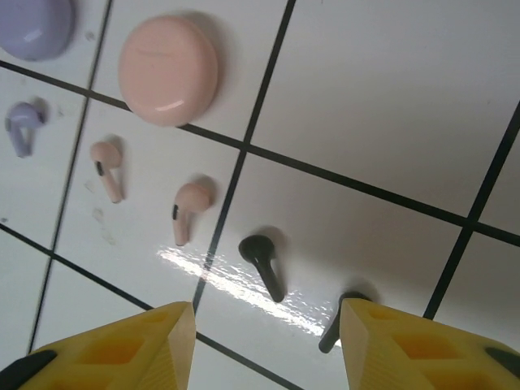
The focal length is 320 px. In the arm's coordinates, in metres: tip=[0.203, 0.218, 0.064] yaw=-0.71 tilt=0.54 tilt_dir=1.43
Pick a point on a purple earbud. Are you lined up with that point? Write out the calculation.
Purple earbud: pixel (23, 125)
Going straight down, the gripper lands at: (304, 271)
Error right in the image ≈ -0.161 m
Error up in the image ≈ 0.080 m
Image right, in the arm's axes = (cos(yaw), sin(yaw)) = (cos(-0.71), sin(-0.71)) = (0.758, -0.652)
Image up, in the arm's axes = (-sin(yaw), cos(yaw)) = (0.652, 0.758)
Move = error right × image right + error up × image up = -0.161 × (0.758, -0.652) + 0.080 × (0.652, 0.758) = (-0.070, 0.166) m
New position = tip + move = (0.203, 0.218) + (-0.070, 0.166) = (0.133, 0.384) m
Length of the move = √((-0.070)² + 0.166²) = 0.180 m
Lined up (within 0.02 m)? 0.180 ≥ 0.02, so no
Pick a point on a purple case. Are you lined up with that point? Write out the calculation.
Purple case: pixel (32, 28)
Going straight down, the gripper lands at: (304, 271)
Error right in the image ≈ -0.137 m
Error up in the image ≈ 0.126 m
Image right, in the arm's axes = (cos(yaw), sin(yaw)) = (cos(-0.71), sin(-0.71)) = (0.758, -0.652)
Image up, in the arm's axes = (-sin(yaw), cos(yaw)) = (0.652, 0.758)
Move = error right × image right + error up × image up = -0.137 × (0.758, -0.652) + 0.126 × (0.652, 0.758) = (-0.022, 0.185) m
New position = tip + move = (0.203, 0.218) + (-0.022, 0.185) = (0.181, 0.403) m
Length of the move = √((-0.022)² + 0.185²) = 0.186 m
Lined up (within 0.02 m)? 0.186 ≥ 0.02, so no
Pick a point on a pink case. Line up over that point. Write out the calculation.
Pink case: pixel (168, 68)
Going straight down, the gripper lands at: (304, 271)
Error right in the image ≈ -0.054 m
Error up in the image ≈ 0.092 m
Image right, in the arm's axes = (cos(yaw), sin(yaw)) = (cos(-0.71), sin(-0.71)) = (0.758, -0.652)
Image up, in the arm's axes = (-sin(yaw), cos(yaw)) = (0.652, 0.758)
Move = error right × image right + error up × image up = -0.054 × (0.758, -0.652) + 0.092 × (0.652, 0.758) = (0.019, 0.105) m
New position = tip + move = (0.203, 0.218) + (0.019, 0.105) = (0.222, 0.323) m
Length of the move = √(0.019² + 0.105²) = 0.107 m
Lined up before moving (within 0.02 m)? 0.107 ≥ 0.02, so no
